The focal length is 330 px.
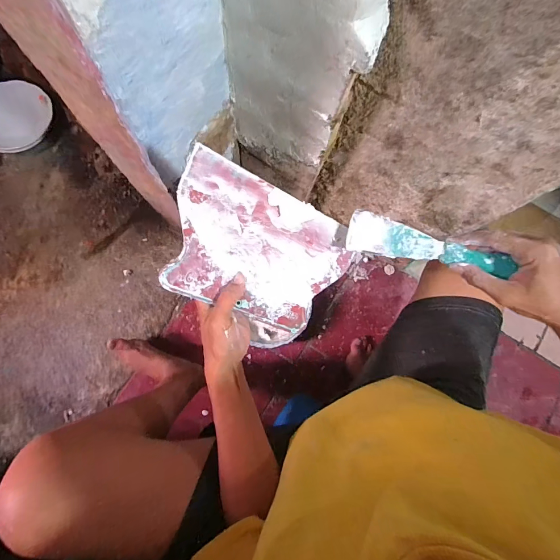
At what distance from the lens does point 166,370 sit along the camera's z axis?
653mm

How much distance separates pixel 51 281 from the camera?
30.94 inches

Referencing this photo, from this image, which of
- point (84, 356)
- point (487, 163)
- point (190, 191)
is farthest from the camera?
point (84, 356)

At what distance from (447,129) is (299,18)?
0.225 m

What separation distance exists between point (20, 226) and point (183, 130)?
0.632 m

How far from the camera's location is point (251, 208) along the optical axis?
0.343 metres

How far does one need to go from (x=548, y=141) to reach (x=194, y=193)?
1.267 feet

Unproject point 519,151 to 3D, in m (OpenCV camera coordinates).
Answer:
(0.286, -0.153, 0.389)

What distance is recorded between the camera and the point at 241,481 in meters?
0.363

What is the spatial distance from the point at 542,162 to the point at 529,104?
8.3 centimetres

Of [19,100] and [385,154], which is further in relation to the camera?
[19,100]

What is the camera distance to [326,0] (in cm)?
31.2

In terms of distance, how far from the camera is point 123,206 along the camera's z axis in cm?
84.9

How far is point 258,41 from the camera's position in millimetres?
395

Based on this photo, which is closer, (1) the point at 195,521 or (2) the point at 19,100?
(1) the point at 195,521

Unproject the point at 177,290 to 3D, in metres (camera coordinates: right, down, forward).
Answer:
(-0.105, 0.011, 0.333)

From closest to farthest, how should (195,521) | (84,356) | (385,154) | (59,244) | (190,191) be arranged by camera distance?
1. (190,191)
2. (195,521)
3. (385,154)
4. (84,356)
5. (59,244)

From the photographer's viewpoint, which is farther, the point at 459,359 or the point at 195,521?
the point at 459,359

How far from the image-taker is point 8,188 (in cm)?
85.0

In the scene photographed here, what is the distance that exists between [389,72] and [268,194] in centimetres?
22.3

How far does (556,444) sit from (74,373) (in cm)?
82.5

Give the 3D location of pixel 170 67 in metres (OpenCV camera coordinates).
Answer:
(-0.121, -0.234, 0.360)

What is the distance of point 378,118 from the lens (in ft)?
1.524
